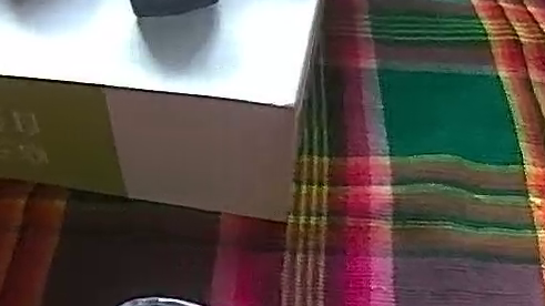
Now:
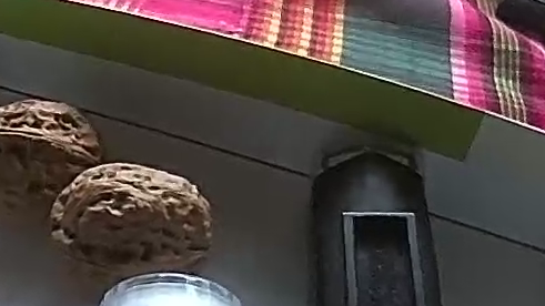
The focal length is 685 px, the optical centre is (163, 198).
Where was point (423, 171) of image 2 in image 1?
out of view
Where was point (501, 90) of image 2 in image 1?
out of view
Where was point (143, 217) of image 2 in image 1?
out of view
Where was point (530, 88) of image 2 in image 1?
out of view
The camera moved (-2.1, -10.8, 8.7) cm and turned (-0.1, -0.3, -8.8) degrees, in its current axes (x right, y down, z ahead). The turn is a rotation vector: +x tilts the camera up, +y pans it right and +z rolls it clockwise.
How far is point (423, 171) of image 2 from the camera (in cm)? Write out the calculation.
In image 1: out of view, so can't triangulate
Depth ≈ 14.8 cm
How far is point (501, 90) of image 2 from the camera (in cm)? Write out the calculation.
In image 1: out of view, so can't triangulate
Depth ≈ 19.3 cm
